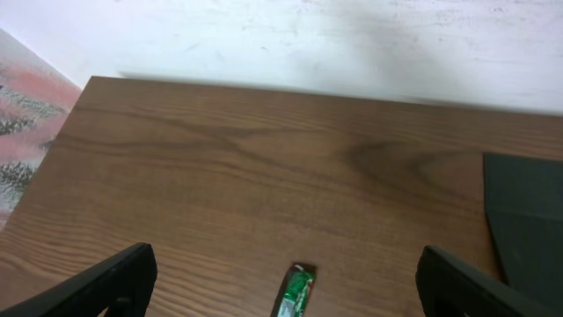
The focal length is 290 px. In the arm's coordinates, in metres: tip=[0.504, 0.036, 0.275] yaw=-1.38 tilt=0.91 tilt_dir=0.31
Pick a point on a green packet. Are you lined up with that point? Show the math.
Green packet: pixel (294, 294)
Spot straight below the gripper: (316, 285)
Offset right in the picture ≈ -0.024 m
Offset up in the picture ≈ -0.011 m
Picture right, in the arm's axes = (cos(yaw), sin(yaw)) = (cos(-1.38), sin(-1.38)) = (0.190, -0.982)
Picture up, in the arm's axes = (-sin(yaw), cos(yaw)) = (0.982, 0.190)
Move = offset right * picture right + offset up * picture up = -0.024 * (0.190, -0.982) + (-0.011) * (0.982, 0.190) = (-0.015, 0.021) m
New position = tip + move = (0.504, 0.036) + (-0.015, 0.021) = (0.489, 0.057) m
Distance to move = sqrt((-0.015)^2 + 0.021^2) = 0.026 m
Lined up (within 0.02 m)? 0.026 >= 0.02, so no
